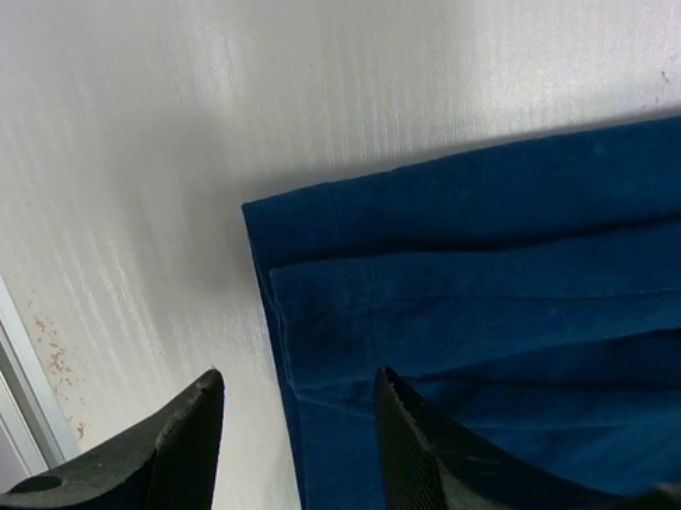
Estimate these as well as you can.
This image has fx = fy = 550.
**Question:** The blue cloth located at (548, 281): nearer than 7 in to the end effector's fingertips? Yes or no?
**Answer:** Yes.

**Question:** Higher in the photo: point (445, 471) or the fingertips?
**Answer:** The fingertips.

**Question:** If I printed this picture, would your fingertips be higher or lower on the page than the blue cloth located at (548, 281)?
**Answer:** Lower.

